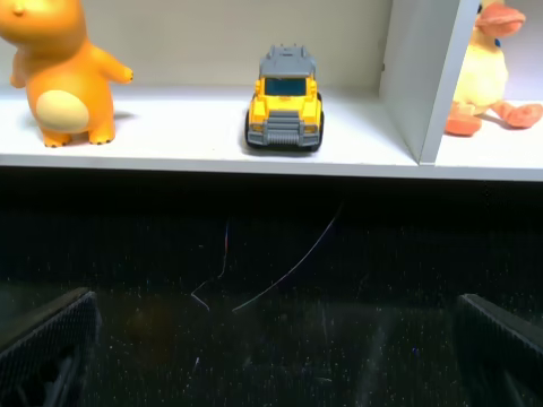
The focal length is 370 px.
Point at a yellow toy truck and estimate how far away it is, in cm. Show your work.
Pixel: (286, 118)
Edge pixels: (282, 146), (290, 47)
Size in the image = √((290 - 282)² + (146 - 47)²) = 99 px
Real size ≈ 7.9 cm
Distance from the camera = focal length × real size / size in the image = 370 × 7.9 / 99 = 29.5 cm
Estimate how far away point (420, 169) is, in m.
0.291
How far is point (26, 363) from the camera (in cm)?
7.0
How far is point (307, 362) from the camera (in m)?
0.250
